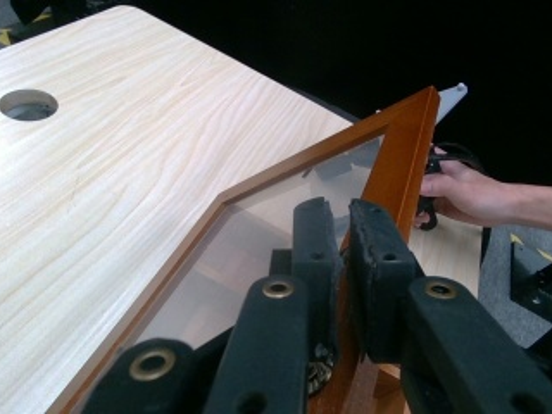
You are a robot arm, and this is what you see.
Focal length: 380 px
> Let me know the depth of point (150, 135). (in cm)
approx. 42 cm
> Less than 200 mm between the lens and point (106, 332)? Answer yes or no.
no
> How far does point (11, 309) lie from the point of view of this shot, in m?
approx. 0.28 m
